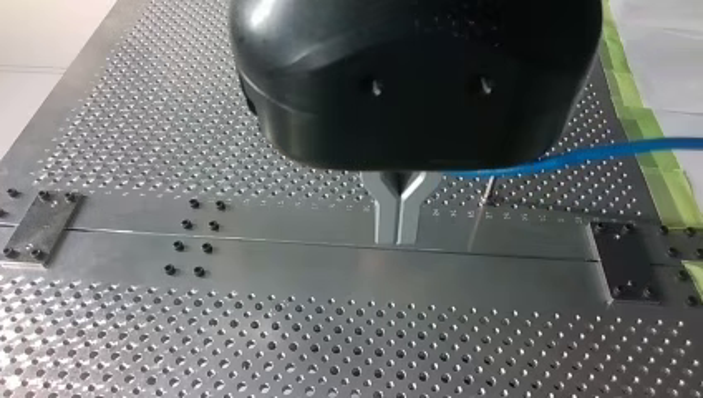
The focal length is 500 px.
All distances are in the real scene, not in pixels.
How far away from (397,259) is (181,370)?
0.769 ft

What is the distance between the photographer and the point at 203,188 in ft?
1.951

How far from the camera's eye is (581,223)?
22.43 inches

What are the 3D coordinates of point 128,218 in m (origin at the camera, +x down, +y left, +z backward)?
(0.004, 0.255, -0.564)

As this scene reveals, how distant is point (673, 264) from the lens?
1.752ft

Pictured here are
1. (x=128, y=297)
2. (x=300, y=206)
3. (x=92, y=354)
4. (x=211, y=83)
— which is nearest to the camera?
(x=92, y=354)

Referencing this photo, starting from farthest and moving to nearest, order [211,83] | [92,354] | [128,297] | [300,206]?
[211,83]
[300,206]
[128,297]
[92,354]

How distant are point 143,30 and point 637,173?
29.60 inches

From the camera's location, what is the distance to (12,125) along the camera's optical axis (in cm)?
69.5

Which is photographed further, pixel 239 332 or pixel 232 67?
pixel 232 67

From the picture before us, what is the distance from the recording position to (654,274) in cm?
52.5

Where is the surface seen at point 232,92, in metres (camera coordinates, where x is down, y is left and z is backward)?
(-0.173, 0.176, -0.713)

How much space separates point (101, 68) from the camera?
0.742 m

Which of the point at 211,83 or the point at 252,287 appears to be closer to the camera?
the point at 252,287

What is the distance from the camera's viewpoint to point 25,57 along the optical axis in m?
0.804

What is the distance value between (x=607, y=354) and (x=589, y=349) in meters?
0.016

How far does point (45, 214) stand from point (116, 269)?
0.388 ft

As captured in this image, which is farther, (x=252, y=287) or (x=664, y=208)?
(x=664, y=208)

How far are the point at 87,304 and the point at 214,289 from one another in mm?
122

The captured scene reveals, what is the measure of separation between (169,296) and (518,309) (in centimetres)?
34.5

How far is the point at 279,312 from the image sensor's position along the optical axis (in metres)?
0.491

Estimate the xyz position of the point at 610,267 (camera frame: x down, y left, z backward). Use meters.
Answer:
(0.055, -0.264, -0.527)

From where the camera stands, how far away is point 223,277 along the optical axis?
51.6 cm
